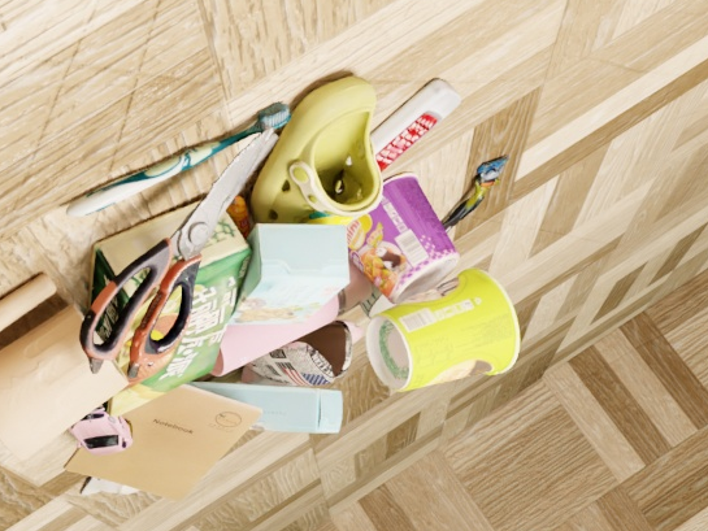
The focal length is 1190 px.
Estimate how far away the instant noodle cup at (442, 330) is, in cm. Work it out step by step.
Edges: (375, 375), (513, 306)
True size ~ 15.3 cm
Apparent size = sqrt((513 - 375)**2 + (375 - 306)**2) = 154 px
Distance = focal length * true size / apparent size = 1190 * 15.3 / 154 = 118.2 cm
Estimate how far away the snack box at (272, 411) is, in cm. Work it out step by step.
Edges: (191, 385), (342, 393)
True size ~ 17.0 cm
Apparent size = sqrt((342 - 191)**2 + (393 - 385)**2) = 151 px
Distance = focal length * true size / apparent size = 1190 * 17.0 / 151 = 134.0 cm
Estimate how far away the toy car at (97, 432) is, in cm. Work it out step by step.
Edges: (82, 448), (123, 418)
True size ~ 5.3 cm
Apparent size = sqrt((123 - 82)**2 + (448 - 418)**2) = 51 px
Distance = focal length * true size / apparent size = 1190 * 5.3 / 51 = 123.7 cm
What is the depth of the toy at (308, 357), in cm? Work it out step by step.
Edges: (244, 382), (359, 328)
True size ~ 15.2 cm
Apparent size = sqrt((359 - 244)**2 + (382 - 328)**2) = 127 px
Distance = focal length * true size / apparent size = 1190 * 15.2 / 127 = 142.4 cm
